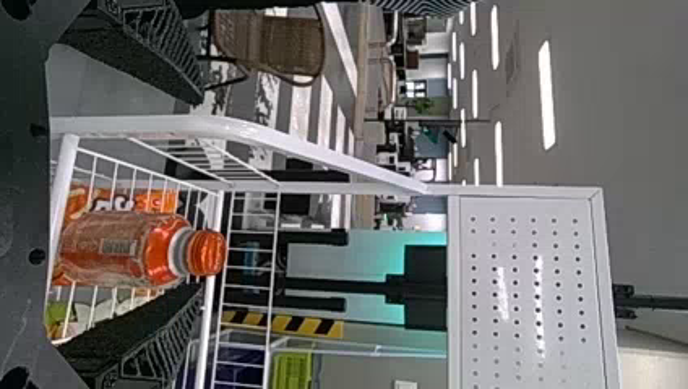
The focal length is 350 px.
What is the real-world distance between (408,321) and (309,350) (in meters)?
0.62

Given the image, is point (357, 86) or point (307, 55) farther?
point (357, 86)

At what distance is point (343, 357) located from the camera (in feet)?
6.58

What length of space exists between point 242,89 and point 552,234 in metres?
2.43

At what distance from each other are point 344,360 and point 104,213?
1953 millimetres

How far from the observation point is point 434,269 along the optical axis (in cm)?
140.0

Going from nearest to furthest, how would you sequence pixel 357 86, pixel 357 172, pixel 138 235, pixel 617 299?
pixel 138 235
pixel 357 172
pixel 617 299
pixel 357 86

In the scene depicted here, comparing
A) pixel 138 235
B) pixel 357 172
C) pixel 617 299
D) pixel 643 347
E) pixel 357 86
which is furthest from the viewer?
pixel 357 86

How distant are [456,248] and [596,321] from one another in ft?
0.60

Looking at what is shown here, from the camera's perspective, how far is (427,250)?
1.45 metres

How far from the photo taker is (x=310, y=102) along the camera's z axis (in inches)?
158.49

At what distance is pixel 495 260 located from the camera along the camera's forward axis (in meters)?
0.45

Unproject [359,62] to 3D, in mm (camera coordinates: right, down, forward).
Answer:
(294, -2532, 6788)

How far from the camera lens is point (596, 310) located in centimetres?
42.1

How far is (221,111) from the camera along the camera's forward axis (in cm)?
219.9

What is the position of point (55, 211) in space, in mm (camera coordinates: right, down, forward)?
(-234, 15, 282)

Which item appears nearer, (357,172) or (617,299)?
(357,172)

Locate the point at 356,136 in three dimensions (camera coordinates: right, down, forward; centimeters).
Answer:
(22.5, -105.7, 662.4)

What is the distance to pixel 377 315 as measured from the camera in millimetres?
2007

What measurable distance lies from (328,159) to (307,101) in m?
3.74

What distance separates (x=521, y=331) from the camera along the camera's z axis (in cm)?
42.9

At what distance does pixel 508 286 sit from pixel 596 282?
103 millimetres

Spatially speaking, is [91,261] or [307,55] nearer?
[91,261]
